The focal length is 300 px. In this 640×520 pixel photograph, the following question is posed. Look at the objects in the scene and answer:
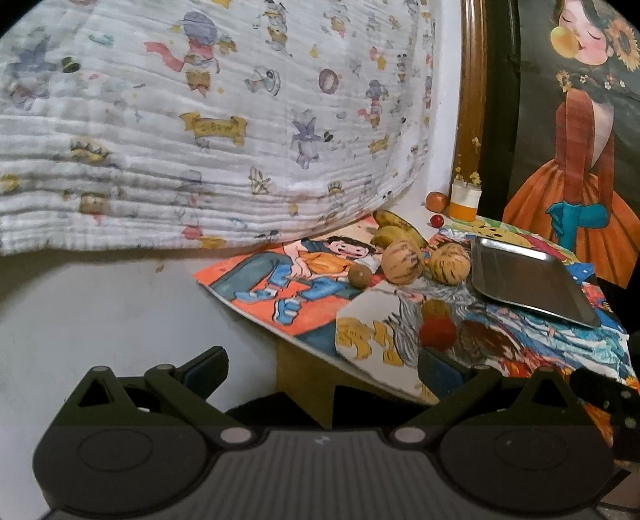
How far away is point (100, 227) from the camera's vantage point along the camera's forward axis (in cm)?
19.7

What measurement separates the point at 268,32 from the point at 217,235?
0.771 ft

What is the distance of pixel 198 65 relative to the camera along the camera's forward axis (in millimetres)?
202

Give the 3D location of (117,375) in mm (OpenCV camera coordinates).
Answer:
(-224, 107, 255)

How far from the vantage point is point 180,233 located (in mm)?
266

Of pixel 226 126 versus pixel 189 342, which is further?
pixel 189 342

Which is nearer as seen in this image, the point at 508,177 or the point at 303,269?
the point at 303,269

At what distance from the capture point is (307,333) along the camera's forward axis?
0.811ft

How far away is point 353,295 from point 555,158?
980mm

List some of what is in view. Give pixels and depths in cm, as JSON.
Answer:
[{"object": "melons", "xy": [402, 262], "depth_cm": 32.4}]

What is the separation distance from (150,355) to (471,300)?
1.247 ft

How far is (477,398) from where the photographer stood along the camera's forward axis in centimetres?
7.3

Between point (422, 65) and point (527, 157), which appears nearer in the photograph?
point (422, 65)

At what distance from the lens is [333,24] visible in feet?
0.949

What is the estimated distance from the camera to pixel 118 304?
9.53 inches

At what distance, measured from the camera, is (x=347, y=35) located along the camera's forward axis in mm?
312

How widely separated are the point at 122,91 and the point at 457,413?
28.9cm

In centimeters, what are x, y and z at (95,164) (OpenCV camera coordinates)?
(-18.2, -9.1, 17.3)
